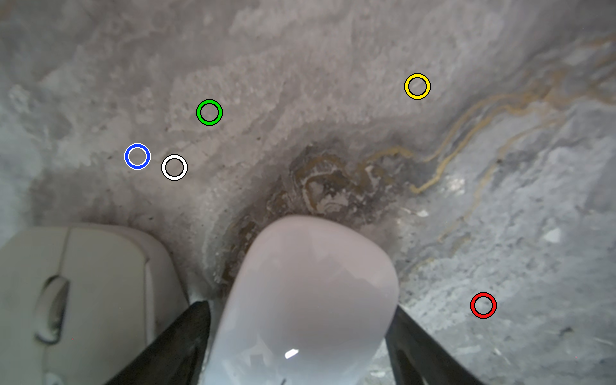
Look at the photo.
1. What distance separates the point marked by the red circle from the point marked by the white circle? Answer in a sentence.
Taking depth into account, the point marked by the red circle and the point marked by the white circle are 13.4 cm apart.
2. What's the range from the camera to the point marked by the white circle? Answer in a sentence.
The depth of the point marked by the white circle is 7.8 cm.
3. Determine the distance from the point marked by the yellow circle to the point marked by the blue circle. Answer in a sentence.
The point marked by the yellow circle and the point marked by the blue circle sit about 9.6 cm from each other.
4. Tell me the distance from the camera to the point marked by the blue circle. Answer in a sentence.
From the viewpoint of this photo, the point marked by the blue circle is 7.8 cm away.
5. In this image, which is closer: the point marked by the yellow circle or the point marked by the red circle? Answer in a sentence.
Depth-wise, of the point marked by the yellow circle and the point marked by the red circle, the nearer is the point marked by the yellow circle.
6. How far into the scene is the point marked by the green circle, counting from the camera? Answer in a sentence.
The camera depth at the point marked by the green circle is 7.1 cm.
